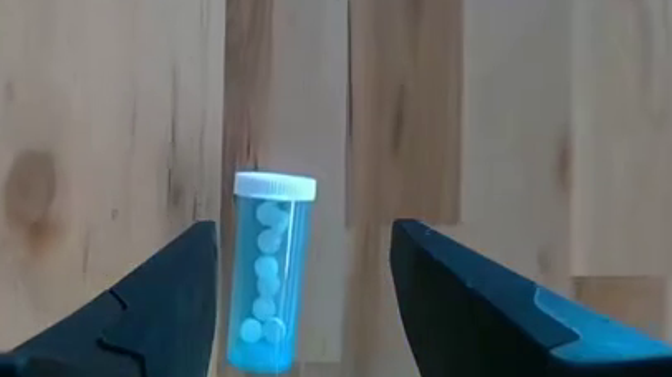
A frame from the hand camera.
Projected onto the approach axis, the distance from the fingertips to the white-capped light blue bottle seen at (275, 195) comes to 6.0 cm.
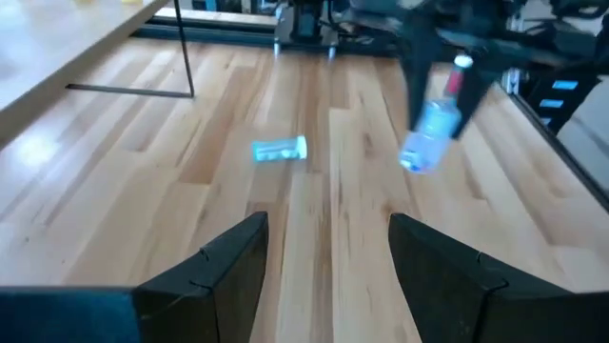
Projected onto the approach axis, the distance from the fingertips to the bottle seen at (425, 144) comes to 17.5 cm.
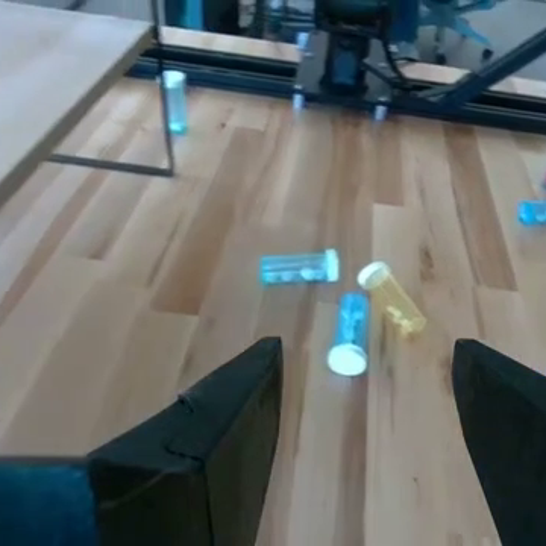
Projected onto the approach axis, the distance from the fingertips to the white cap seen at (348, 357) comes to 20.8 cm.
